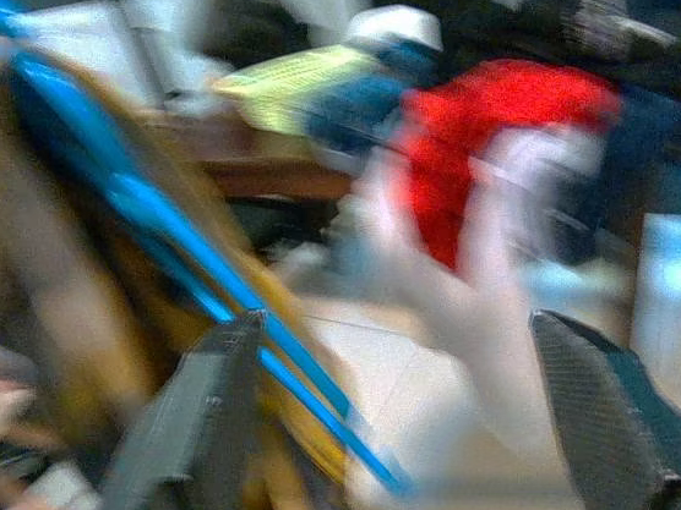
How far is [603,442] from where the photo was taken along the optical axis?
0.08 m

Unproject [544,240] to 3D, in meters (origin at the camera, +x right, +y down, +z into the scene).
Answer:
(0.223, -0.016, 0.529)

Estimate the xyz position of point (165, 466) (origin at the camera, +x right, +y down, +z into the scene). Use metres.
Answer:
(-0.024, 0.029, 0.069)

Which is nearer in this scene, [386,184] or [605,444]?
[605,444]

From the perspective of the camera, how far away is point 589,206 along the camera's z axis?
501 mm

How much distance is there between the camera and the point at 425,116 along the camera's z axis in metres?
0.56

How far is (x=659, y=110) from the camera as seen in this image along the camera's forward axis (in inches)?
19.67

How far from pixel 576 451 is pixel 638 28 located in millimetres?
612

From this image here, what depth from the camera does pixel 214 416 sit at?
7.7cm

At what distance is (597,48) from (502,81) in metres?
0.13

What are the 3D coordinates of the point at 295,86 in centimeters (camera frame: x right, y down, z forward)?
(-7.0, -26.9, 79.3)

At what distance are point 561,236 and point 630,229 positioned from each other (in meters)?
0.07

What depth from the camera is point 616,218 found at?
19.57 inches

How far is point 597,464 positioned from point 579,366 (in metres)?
0.02

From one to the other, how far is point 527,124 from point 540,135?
0.02 metres

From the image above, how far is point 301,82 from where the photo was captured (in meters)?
0.80

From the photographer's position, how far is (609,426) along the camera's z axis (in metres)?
0.08

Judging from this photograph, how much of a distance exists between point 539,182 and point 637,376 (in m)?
0.47

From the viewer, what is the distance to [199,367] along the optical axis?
0.09 meters
